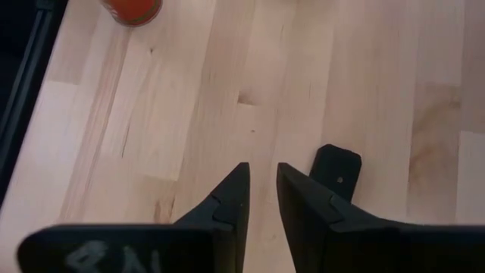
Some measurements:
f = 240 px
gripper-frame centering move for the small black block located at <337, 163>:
right 8.3 cm, down 5.2 cm
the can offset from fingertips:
left 13.4 cm, up 9.2 cm, forward 21.1 cm
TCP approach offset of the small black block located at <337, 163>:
11.6 cm
